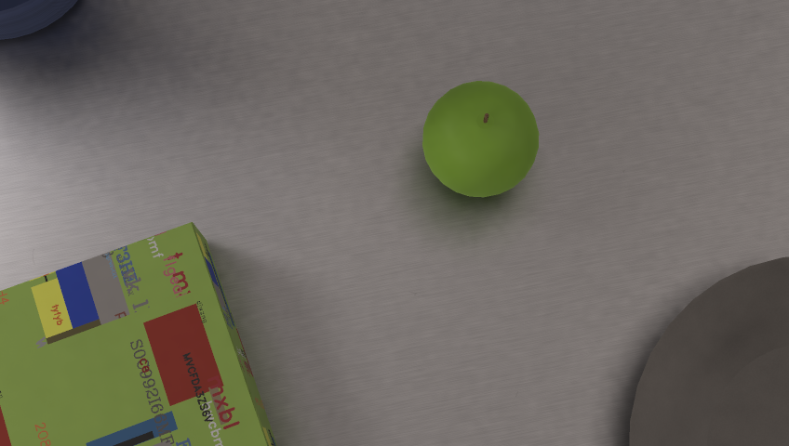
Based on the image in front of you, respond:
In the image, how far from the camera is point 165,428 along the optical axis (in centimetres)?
57.1

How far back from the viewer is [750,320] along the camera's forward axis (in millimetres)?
627

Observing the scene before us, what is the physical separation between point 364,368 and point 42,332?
0.19m

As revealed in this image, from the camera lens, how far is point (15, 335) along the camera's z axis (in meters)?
0.58

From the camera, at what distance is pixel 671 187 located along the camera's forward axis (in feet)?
2.17

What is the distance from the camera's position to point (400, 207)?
656 millimetres

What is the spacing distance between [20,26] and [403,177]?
0.27 metres

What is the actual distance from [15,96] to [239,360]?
250mm

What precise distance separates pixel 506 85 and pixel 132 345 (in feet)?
0.97

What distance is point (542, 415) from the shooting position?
623 millimetres

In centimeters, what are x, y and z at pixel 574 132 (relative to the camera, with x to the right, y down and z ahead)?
(12.0, -6.0, 66.9)

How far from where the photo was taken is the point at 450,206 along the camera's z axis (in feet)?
2.15

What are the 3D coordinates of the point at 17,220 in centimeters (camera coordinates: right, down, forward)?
(-24.5, -0.2, 65.3)

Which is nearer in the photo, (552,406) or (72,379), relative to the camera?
(72,379)

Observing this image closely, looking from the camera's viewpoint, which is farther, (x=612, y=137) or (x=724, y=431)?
(x=612, y=137)

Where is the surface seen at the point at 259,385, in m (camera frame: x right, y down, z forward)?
(-0.085, 0.101, 0.627)

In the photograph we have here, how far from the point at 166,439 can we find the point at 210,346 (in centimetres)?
5.8

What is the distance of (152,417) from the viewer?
0.57 m

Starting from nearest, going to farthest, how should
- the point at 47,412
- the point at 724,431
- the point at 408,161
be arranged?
the point at 47,412, the point at 724,431, the point at 408,161

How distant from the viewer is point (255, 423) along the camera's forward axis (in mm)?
572

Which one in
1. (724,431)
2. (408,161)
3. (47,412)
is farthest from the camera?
(408,161)
